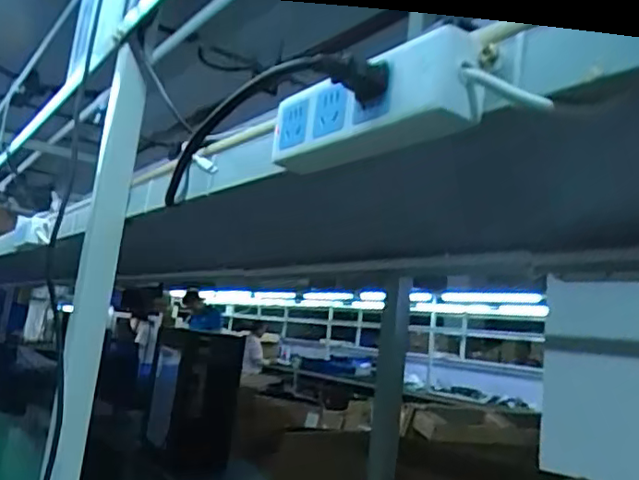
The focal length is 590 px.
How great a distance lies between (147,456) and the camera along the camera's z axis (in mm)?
1707

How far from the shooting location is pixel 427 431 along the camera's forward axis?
200.0cm

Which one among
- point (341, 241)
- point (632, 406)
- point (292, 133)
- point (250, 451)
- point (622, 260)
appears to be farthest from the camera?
point (632, 406)

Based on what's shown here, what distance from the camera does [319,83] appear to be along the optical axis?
0.39m

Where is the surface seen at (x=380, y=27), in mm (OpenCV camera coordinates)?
(41, -144, 400)

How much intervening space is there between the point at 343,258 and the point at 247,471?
87.8cm

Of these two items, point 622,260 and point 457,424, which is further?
point 457,424

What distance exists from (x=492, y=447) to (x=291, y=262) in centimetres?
121.4

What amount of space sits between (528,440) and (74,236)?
166.6cm

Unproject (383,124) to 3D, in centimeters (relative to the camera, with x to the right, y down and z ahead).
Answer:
(3.8, -6.8, 34.7)

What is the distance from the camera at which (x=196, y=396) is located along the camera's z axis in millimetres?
1668

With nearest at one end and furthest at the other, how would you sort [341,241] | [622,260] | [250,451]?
1. [622,260]
2. [341,241]
3. [250,451]

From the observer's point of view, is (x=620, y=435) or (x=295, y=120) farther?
(x=620, y=435)

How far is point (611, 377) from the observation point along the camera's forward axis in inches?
73.73

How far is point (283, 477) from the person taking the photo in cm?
177.8

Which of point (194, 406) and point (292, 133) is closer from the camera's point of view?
point (292, 133)

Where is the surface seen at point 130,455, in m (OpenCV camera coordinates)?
(-0.545, 0.623, 1.714)

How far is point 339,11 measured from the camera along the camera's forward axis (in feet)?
1.03

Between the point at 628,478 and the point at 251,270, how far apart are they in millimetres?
1467

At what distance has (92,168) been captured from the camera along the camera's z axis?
258.9 cm

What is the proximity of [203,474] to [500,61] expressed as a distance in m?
1.61

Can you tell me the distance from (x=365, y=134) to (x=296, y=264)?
3.070 feet

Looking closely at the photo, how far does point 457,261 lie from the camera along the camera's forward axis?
0.94 m
